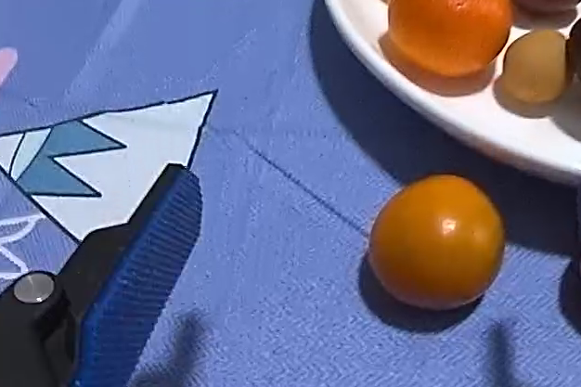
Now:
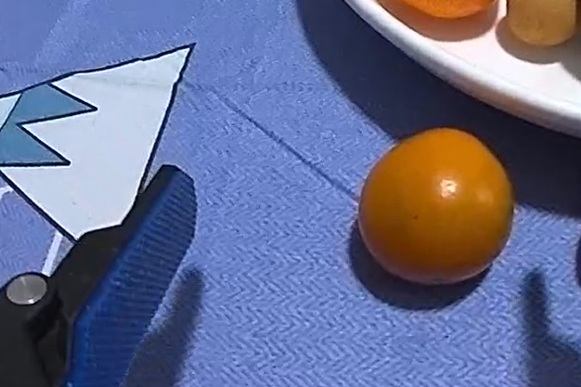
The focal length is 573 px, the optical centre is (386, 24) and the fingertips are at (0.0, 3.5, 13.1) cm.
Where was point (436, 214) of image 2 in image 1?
[437, 248]
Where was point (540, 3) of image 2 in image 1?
[533, 64]
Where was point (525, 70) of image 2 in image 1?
[518, 125]
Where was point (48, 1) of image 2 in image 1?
[74, 42]
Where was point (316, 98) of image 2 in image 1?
[330, 144]
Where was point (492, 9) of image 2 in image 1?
[490, 69]
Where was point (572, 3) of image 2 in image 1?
[561, 65]
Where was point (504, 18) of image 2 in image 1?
[500, 77]
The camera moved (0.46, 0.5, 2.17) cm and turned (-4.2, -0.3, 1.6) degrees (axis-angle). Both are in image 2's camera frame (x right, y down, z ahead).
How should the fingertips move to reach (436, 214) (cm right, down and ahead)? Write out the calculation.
Match in image 1: (437, 248)
Lens distortion: too large to triangulate
Depth ≈ 12.4 cm
Right of the camera ≈ 1.1 cm
Down from the camera ≈ 4.3 cm
Offset = (right, down, depth) - fingertips = (1.1, 4.3, 12.4) - (0.0, 3.5, 13.1) = (1.1, 0.8, -0.7) cm
Between the fingers? yes
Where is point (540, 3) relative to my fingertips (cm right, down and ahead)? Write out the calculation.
Match in image 1: (533, 64)
Lens distortion: too large to triangulate
Depth ≈ 17.8 cm
Right of the camera = (x - centre x) * depth / focal length = (540 - 386) * 17.8 / 573 = 4.8 cm
Down from the camera = (y - centre y) * depth / focal length = (3 - 24) * 17.8 / 573 = -0.7 cm
Offset = (right, down, depth) - fingertips = (4.8, -0.7, 17.8) - (0.0, 3.5, 13.1) = (4.8, -4.2, 4.7) cm
Between the fingers? no
